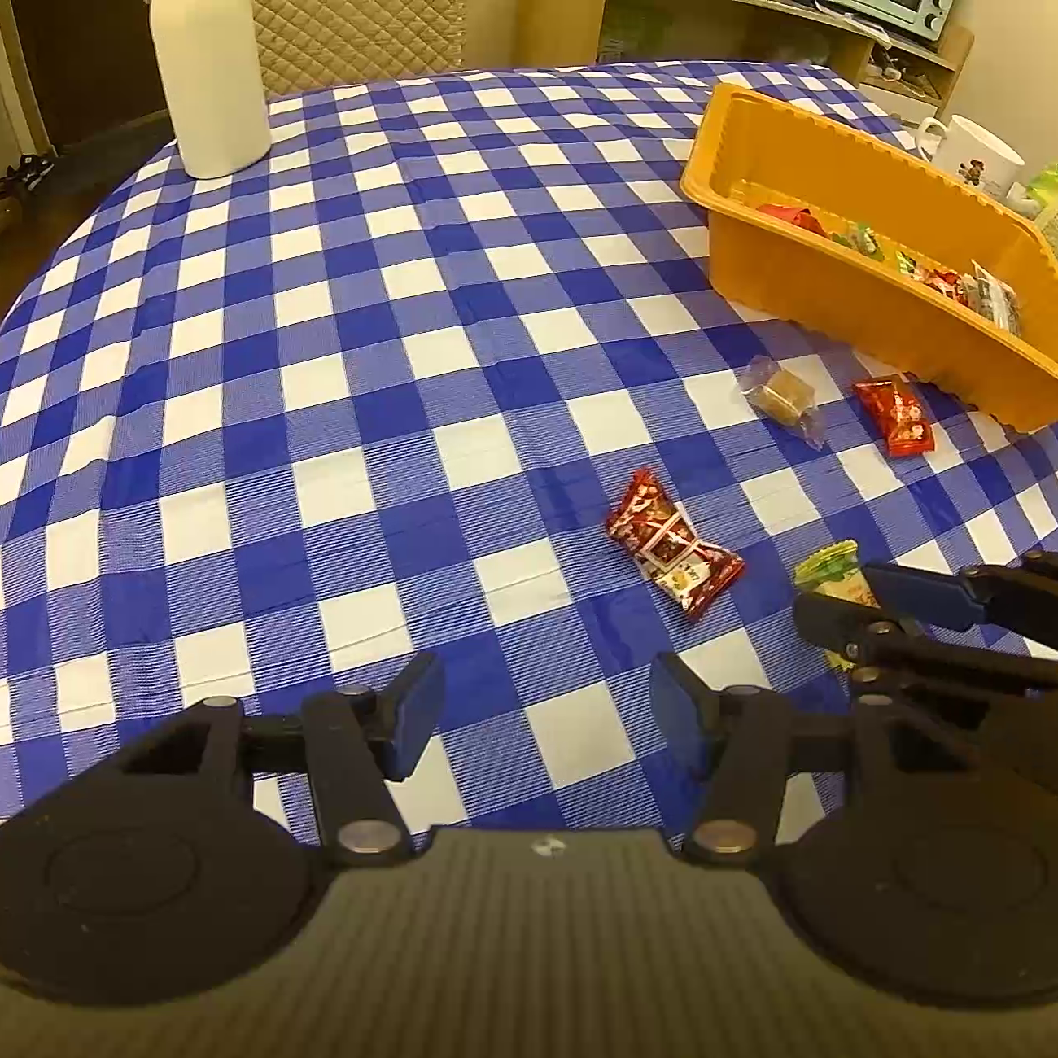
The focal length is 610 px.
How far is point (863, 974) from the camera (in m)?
0.04
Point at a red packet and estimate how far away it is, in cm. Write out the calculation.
Location: (646, 523)
Edge pixels: (623, 499), (719, 593)
Size in pixels = sqrt((719 - 623)**2 + (593 - 499)**2) = 134 px
Real size ~ 4.7 cm
Depth = focal length * real size / size in pixels = 610 * 4.7 / 134 = 21.4 cm
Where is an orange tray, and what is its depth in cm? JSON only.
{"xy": [759, 148], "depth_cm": 35.4}
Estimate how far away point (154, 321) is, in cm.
25.4
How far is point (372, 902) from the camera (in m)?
0.05
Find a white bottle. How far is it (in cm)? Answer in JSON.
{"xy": [235, 104], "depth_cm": 29.6}
